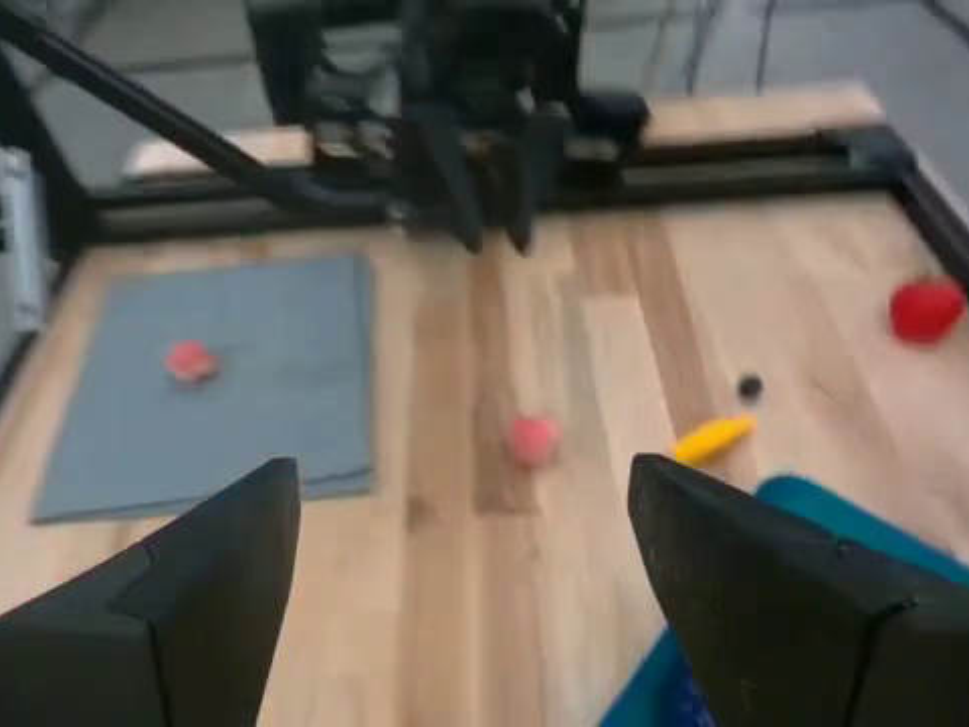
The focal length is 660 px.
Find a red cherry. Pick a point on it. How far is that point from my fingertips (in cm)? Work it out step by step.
Where the fingertips would meet: at (467, 478), depth ≈ 10.9 cm
Red cherry: at (929, 301), depth ≈ 43.5 cm
Forward = object depth − fingertip depth = 43.5 − 10.9 = 32.6 cm
Right of the fingertips ≈ 34.3 cm
Down from the fingertips ≈ -6.2 cm
Straight-line distance = √(forward² + right² + down²) = √(32.6² + 34.3² + (-6.2)²) = 47.7 cm
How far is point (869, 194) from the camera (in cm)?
55.1
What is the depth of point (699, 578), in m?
0.085
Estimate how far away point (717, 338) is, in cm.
47.2
